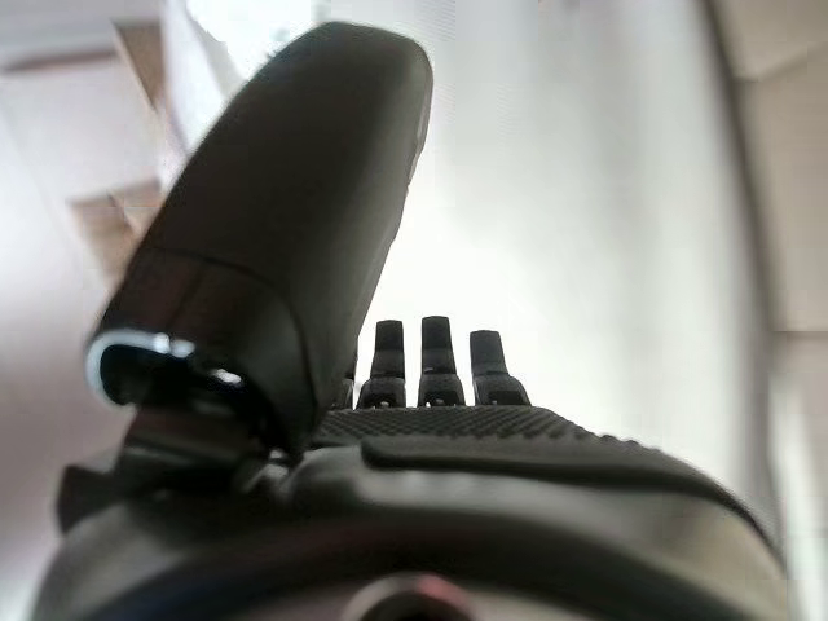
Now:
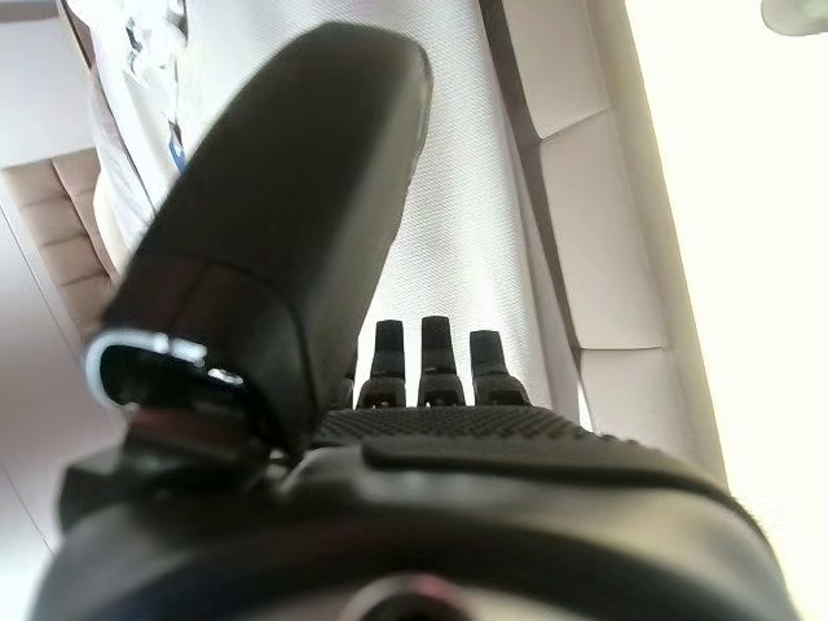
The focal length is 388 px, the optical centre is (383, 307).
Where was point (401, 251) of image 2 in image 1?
[583, 228]
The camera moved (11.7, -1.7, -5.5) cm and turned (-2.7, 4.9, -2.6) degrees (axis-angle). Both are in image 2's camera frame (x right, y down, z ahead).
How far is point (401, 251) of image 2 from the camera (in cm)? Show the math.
Same point in image 1: (583, 228)
Lens distortion: small
Corrected for the turn = (583, 228) rotated by (2.7, -4.9, 2.6) degrees = (548, 220)
Shift in x = 548 - 401 = 147 px
Pixels from centre = 548 - 383 = 165 px
Depth = (focal length * move right - pixels from centre * move ahead) / shift = (388 * 11.7 - 165 * (-5.5)) / 147 = (4539.6 - (-907.5)) / 147 = 5447.1 / 147 = 37.1 cm
